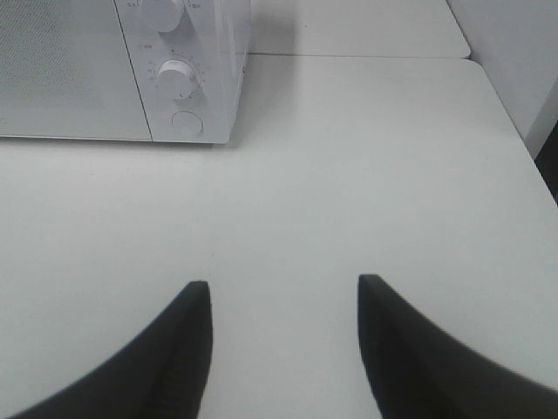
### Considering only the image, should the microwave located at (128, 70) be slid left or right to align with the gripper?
Right

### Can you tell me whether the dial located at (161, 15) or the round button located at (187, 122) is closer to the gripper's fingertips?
The dial

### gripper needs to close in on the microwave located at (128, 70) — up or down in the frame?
Up

